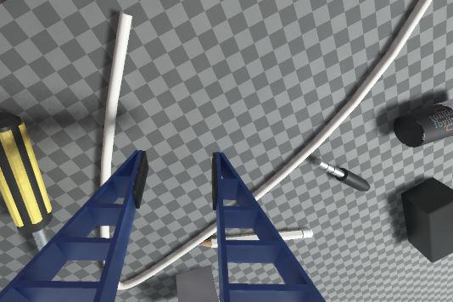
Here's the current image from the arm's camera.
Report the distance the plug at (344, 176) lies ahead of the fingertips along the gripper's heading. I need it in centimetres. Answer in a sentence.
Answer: The gripper's remaining advance to be level with the plug at (344, 176) is 4.4 cm.
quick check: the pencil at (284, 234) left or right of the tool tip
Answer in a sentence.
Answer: To bring the tool in line with the pencil at (284, 234), nudge it right.
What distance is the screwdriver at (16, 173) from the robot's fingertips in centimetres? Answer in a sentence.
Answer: Measured from the fingertips, the screwdriver at (16, 173) is 9.3 cm away.
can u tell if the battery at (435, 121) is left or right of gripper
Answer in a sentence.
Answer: Relative to my fingers, the battery at (435, 121) is on my right.
